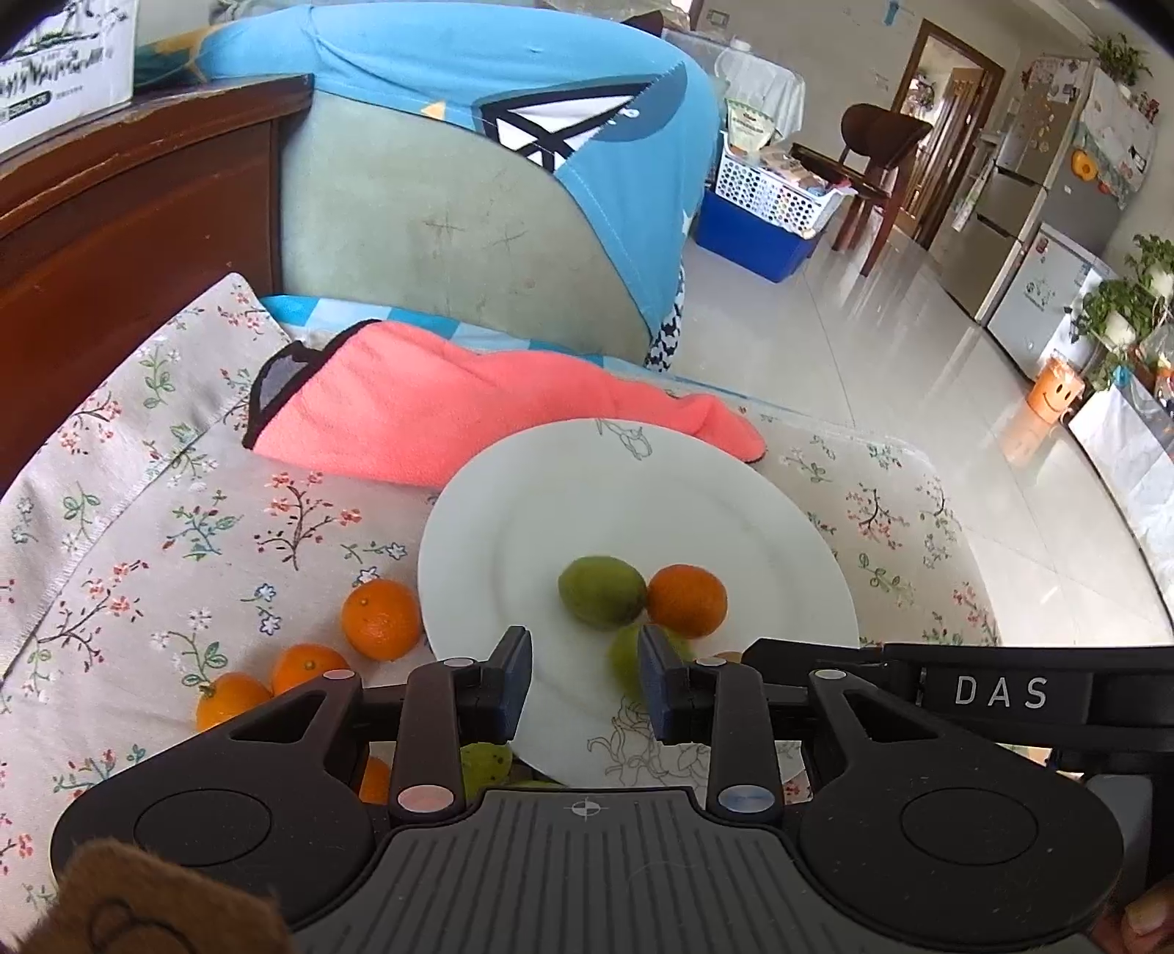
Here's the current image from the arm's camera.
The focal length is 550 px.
(1) Suppose the camera faces due south. Is the green fruit near (605, 594) on the east or west side of the small orange fruit near (303, 660)?
[a] east
[b] west
Solution: b
(2) Mirror the photo across its vertical centre line. From the small orange fruit near (303, 660), which way is the green fruit near (605, 594) now, left or right?
[a] left
[b] right
Solution: a
(3) Cutting the print down the middle and keeping only the right piece, would you still have most of the pink towel near (393, 402)?
[a] yes
[b] no
Solution: b
